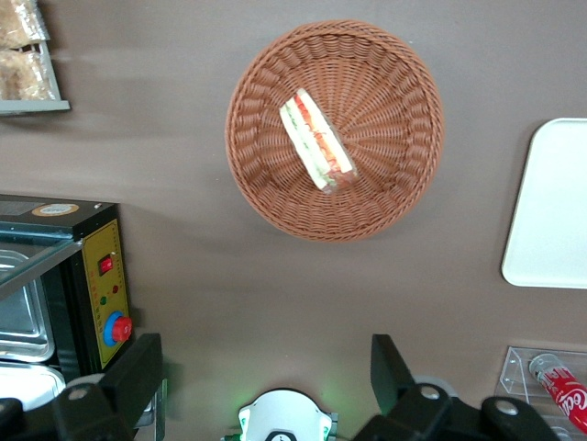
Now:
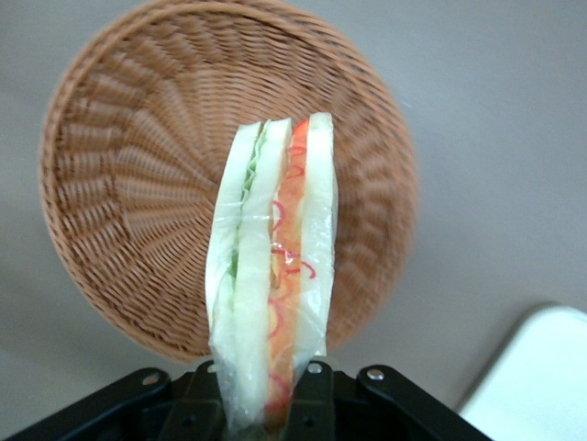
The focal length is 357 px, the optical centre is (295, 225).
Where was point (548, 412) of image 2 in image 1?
[570, 190]
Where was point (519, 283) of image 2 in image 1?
[519, 118]
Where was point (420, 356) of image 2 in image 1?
[476, 189]
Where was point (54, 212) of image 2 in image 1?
[245, 184]
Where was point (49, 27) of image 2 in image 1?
[196, 89]
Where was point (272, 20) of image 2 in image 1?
[329, 32]
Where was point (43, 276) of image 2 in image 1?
[234, 235]
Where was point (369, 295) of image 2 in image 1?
[431, 156]
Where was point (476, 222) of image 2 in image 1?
[478, 92]
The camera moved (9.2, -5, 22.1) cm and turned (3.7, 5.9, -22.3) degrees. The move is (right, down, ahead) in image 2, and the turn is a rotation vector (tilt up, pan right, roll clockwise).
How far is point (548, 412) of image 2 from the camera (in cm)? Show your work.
Same point in image 1: (570, 190)
Lens distortion: small
Corrected for the turn = (570, 190) rotated by (-3.7, -5.9, 22.3) degrees = (507, 307)
Disparity in y = 307 − 412 = -105 px
Pixels from centre = 307 − 225 = 82 px
Depth = (focal length × move down − pixels from centre × move ahead) ÷ disparity = (357 × (-5) − 82 × 22.1) ÷ (-105) = (-1785 − 1812.2) ÷ (-105) = -3597.2 ÷ (-105) = 34.3 cm
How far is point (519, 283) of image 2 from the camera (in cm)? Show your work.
Same point in image 1: (519, 118)
Lens distortion: small
Corrected for the turn = (519, 118) rotated by (-3.7, -5.9, 22.3) degrees = (487, 227)
Disparity in y = 227 − 283 = -56 px
Pixels from centre = 227 − 225 = 2 px
Depth = (focal length × move down − pixels from centre × move ahead) ÷ disparity = (357 × (-5) − 2 × 22.1) ÷ (-56) = (-1785 − 44.2) ÷ (-56) = -1829.2 ÷ (-56) = 32.7 cm
